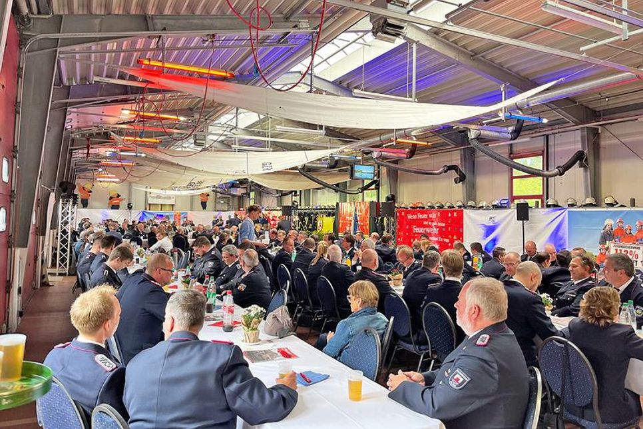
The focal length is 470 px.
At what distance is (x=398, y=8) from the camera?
4965 millimetres

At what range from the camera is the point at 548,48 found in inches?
217

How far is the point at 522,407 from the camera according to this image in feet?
6.48

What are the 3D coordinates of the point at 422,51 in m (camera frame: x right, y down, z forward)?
(1.98, -3.20, 9.23)

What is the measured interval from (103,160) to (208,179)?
595 cm

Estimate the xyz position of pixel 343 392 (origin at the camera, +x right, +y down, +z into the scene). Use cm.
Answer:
(11, 86, 229)

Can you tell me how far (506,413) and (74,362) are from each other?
1822 mm

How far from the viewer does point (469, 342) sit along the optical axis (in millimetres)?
2027

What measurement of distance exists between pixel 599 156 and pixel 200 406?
39.5 feet

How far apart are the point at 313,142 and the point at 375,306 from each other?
13.0 m

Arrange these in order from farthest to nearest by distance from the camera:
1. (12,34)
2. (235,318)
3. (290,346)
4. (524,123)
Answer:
(524,123) > (12,34) > (235,318) > (290,346)

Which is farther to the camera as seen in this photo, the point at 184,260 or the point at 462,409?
the point at 184,260

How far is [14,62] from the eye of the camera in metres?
5.17

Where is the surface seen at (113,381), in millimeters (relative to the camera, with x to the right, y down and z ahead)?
(-871, 698, 1967)

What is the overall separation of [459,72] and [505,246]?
4255 millimetres

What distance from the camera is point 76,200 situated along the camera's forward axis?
1526cm

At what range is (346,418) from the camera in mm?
1982

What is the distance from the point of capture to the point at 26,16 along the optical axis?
4965 mm

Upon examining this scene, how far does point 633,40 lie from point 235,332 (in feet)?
25.1

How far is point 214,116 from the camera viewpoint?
10.6 metres

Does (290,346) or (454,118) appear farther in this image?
(454,118)

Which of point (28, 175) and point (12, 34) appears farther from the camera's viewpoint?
point (28, 175)

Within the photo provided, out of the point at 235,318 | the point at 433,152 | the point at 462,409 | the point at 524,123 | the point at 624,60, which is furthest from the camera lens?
the point at 433,152
